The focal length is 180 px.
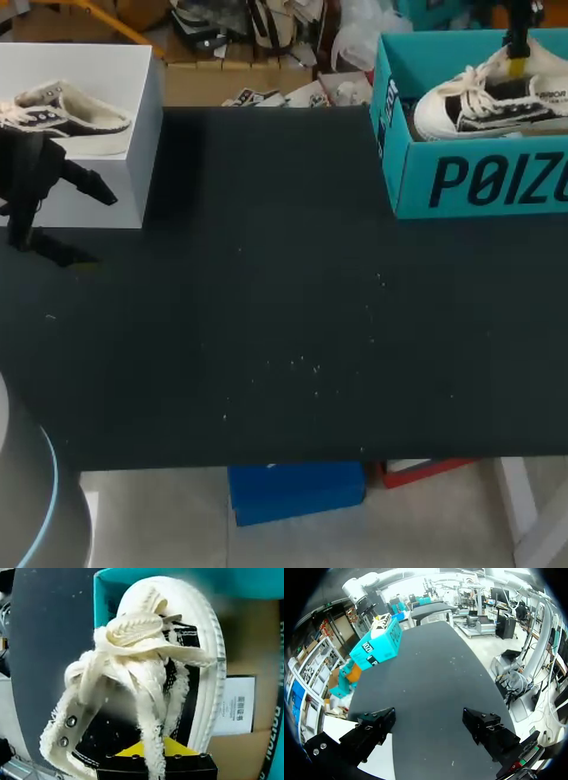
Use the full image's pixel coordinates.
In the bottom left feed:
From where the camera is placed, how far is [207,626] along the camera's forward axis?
4.69 inches

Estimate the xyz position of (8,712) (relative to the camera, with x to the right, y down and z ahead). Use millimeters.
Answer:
(-1426, 407, 1515)

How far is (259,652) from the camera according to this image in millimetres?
268

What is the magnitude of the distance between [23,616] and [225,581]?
0.465 metres

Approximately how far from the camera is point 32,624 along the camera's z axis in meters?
0.380

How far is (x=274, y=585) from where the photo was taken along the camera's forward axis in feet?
0.582

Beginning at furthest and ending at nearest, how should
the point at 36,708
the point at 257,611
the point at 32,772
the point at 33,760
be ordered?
1. the point at 32,772
2. the point at 33,760
3. the point at 36,708
4. the point at 257,611

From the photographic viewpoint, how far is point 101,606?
0.588 ft

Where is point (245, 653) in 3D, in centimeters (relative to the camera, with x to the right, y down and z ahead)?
(17.7, -3.5, 27.6)

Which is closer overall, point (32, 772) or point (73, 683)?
point (73, 683)

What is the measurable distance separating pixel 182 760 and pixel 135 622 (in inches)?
3.17

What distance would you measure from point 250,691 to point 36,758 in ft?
1.978

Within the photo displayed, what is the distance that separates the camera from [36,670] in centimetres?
39.4

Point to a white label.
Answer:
(237, 706)

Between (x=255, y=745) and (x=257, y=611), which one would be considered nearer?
(x=257, y=611)

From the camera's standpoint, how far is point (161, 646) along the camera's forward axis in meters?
0.097

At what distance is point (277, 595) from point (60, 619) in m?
0.425

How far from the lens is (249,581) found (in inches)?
7.17
